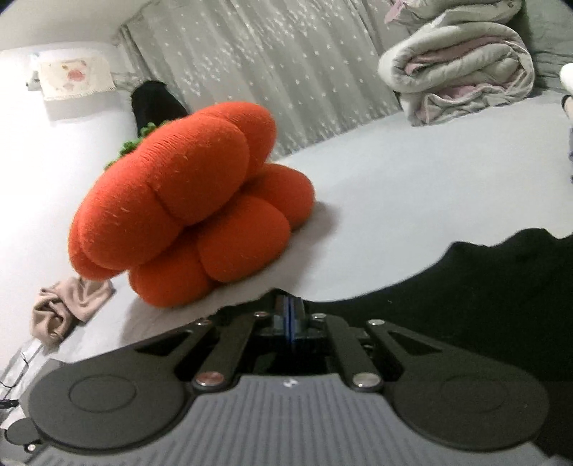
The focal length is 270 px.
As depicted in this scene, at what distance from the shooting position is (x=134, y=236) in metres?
0.254

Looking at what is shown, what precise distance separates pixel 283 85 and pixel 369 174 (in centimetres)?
181.7

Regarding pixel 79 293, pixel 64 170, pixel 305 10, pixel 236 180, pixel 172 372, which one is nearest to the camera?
pixel 172 372

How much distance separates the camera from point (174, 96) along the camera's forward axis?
2.085 metres

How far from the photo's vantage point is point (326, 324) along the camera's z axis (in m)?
0.094

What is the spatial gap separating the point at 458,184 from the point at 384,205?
11.1cm

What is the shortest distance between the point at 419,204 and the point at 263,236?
204 mm

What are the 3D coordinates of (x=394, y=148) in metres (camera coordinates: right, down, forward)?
(0.254, -0.216, 0.585)

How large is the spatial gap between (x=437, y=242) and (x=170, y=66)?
2672mm

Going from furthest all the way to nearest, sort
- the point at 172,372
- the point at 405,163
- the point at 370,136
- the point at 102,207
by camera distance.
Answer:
the point at 370,136 → the point at 405,163 → the point at 102,207 → the point at 172,372

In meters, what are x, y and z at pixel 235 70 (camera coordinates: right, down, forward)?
(-0.456, -1.425, 1.918)

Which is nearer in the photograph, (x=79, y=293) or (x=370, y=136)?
(x=79, y=293)

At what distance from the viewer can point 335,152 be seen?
84.4cm

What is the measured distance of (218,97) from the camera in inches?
80.98

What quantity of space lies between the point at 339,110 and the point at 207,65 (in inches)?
48.66

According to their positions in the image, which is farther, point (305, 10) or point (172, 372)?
point (305, 10)

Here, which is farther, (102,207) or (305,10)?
(305,10)

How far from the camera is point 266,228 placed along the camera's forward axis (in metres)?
0.340

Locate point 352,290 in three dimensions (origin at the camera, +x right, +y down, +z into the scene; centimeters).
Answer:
(5.8, 4.9, 23.3)

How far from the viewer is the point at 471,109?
563mm

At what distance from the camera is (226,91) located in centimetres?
202.4

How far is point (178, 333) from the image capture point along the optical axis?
0.260 ft

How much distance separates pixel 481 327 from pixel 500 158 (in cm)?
31.7
